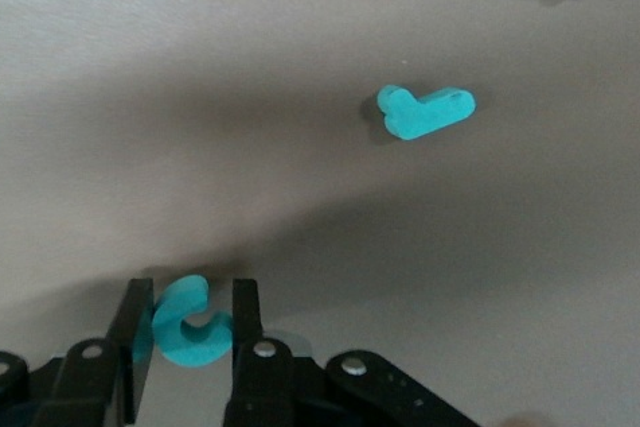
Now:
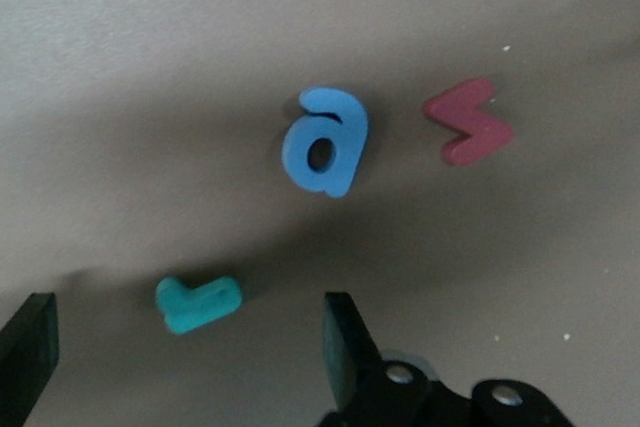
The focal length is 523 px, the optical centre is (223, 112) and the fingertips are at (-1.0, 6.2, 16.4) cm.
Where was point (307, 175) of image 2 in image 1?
out of view
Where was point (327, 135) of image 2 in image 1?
out of view
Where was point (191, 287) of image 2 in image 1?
[418, 95]
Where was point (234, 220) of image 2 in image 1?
[466, 23]
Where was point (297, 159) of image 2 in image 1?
out of view
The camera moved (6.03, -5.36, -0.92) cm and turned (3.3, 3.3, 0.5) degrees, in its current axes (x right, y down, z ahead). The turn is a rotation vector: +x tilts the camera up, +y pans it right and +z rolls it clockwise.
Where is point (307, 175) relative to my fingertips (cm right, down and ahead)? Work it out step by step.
In image 1: out of view, so can't triangulate
Estimated depth ~ 16.4 cm
Right of the camera = (x - centre x) * depth / focal length = (307 - 223) * 16.4 / 523 = 2.6 cm
Down from the camera = (y - centre y) * depth / focal length = (175 - 112) * 16.4 / 523 = 2.0 cm
From the fingertips = (right, down, depth) - fingertips = (2.6, 2.0, 16.4) - (-1.0, 6.2, 16.4) = (3.6, -4.2, 0.0) cm
Between the fingers? no
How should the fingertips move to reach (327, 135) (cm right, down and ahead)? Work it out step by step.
In image 1: out of view, so can't triangulate
Estimated depth ~ 16.3 cm
Right of the camera = (x - centre x) * depth / focal length = (327 - 223) * 16.3 / 523 = 3.2 cm
Down from the camera = (y - centre y) * depth / focal length = (135 - 112) * 16.3 / 523 = 0.7 cm
From the fingertips = (right, down, depth) - fingertips = (3.2, 0.7, 16.3) - (-1.0, 6.2, 16.4) = (4.2, -5.5, -0.1) cm
Between the fingers? no
